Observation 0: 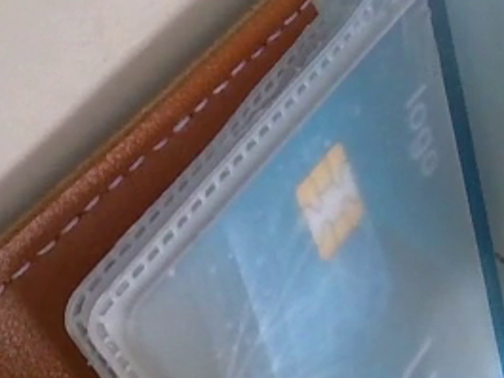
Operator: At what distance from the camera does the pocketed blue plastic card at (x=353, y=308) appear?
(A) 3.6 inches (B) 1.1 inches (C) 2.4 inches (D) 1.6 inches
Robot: (A)
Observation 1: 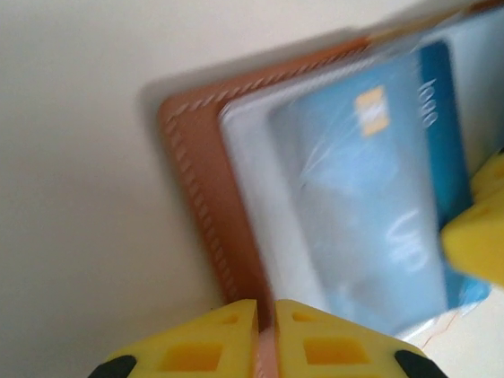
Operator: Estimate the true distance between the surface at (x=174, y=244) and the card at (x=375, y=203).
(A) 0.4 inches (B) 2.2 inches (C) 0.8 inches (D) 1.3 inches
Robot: (B)
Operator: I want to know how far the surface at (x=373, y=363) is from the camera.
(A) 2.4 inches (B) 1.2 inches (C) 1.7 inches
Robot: (A)
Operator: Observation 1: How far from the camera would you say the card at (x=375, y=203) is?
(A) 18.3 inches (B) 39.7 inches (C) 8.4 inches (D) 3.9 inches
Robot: (D)
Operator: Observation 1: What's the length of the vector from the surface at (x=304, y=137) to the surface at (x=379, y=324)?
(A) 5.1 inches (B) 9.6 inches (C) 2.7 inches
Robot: (C)
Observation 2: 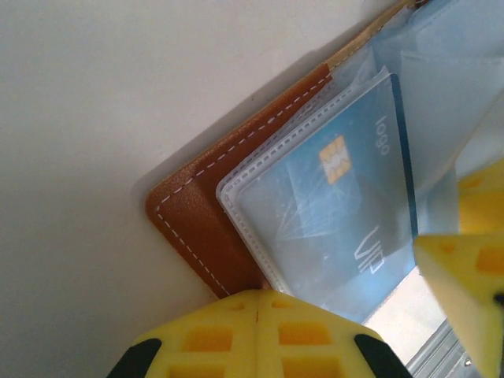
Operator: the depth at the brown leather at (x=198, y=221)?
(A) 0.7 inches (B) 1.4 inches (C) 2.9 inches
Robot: (C)
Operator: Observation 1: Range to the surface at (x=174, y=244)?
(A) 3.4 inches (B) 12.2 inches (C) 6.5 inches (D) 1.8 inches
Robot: (A)
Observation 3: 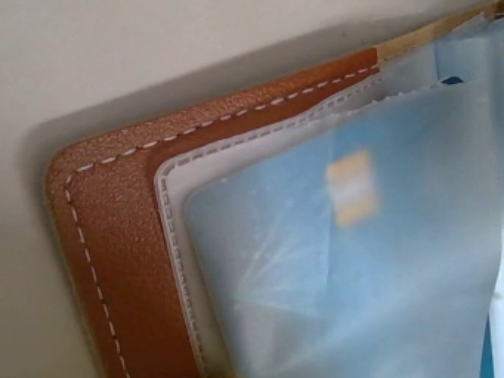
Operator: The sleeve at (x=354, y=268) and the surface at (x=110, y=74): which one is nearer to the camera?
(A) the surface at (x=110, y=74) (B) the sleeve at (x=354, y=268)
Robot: (A)
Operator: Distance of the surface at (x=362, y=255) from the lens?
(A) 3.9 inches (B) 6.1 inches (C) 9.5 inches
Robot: (A)
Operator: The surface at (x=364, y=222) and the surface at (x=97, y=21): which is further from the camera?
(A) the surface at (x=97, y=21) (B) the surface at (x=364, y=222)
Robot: (B)
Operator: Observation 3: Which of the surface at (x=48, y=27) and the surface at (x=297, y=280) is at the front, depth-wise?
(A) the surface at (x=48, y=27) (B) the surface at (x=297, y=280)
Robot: (A)
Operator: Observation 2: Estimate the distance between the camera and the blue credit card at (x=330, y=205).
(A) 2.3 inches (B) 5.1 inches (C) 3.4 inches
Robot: (C)
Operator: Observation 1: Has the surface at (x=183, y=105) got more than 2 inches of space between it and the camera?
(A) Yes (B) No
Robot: (A)
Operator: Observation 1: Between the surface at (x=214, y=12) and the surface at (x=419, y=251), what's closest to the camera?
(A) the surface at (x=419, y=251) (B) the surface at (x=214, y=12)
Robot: (B)
